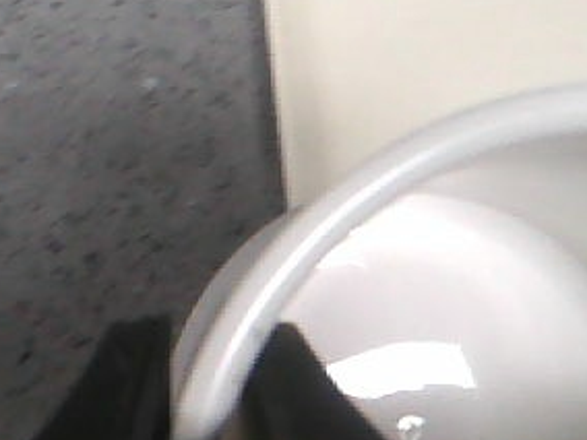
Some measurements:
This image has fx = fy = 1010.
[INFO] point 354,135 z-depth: 29cm
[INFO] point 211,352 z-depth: 11cm
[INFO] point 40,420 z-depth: 25cm
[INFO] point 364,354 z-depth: 17cm
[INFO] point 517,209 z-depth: 17cm
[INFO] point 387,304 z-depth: 17cm
